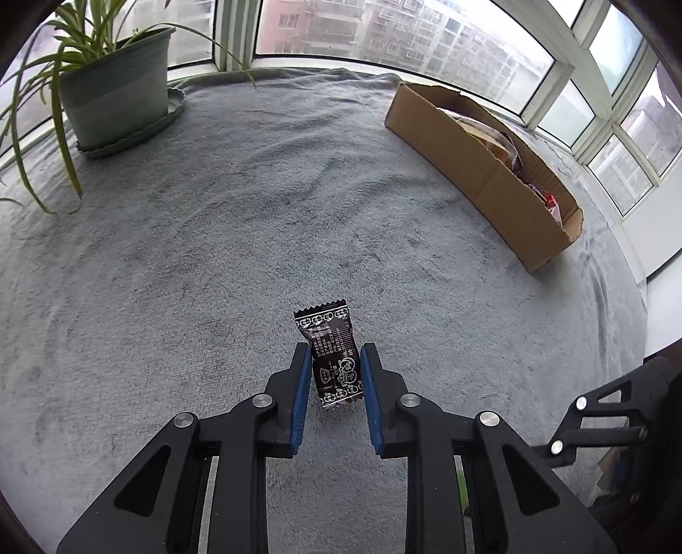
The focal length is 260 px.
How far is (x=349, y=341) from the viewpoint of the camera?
0.401 ft

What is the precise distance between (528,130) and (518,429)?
2.992ft

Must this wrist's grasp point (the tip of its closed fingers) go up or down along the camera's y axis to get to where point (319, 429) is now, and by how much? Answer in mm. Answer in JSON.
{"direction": "down", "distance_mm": 41}

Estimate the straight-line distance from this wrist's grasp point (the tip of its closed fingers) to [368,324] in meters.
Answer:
0.033

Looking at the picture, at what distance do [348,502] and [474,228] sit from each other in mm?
243

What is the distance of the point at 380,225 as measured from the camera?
0.635 ft

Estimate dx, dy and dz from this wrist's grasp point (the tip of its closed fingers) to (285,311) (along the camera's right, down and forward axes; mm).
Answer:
(-29, -19, 16)

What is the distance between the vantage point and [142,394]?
0.104m

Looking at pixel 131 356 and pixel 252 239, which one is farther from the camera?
pixel 252 239

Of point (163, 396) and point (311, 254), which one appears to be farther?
point (311, 254)

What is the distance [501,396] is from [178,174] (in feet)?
1.003

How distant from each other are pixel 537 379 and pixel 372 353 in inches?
6.75

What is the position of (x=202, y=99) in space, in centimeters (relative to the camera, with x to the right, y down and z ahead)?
(-17.1, -23.5, 24.2)

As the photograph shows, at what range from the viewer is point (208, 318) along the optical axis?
5.26 inches

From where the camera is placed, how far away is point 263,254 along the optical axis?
0.528ft

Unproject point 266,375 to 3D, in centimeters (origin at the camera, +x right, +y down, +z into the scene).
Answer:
(-3.7, 4.8, 12.8)

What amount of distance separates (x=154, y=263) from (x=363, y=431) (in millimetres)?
161

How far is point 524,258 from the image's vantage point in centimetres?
21.6

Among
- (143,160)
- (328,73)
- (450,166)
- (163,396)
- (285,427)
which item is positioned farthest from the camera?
(328,73)

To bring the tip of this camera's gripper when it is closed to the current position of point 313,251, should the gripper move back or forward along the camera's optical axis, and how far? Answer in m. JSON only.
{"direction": "forward", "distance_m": 0.040}

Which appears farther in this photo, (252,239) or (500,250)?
(500,250)

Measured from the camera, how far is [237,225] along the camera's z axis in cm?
16.7

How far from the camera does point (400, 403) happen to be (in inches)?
2.95

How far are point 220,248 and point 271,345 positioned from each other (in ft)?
0.233

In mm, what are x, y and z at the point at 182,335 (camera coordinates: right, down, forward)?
(-85, 29, 126)

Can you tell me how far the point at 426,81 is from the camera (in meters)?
0.425

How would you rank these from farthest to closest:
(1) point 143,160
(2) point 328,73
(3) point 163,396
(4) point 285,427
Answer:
1. (2) point 328,73
2. (1) point 143,160
3. (3) point 163,396
4. (4) point 285,427
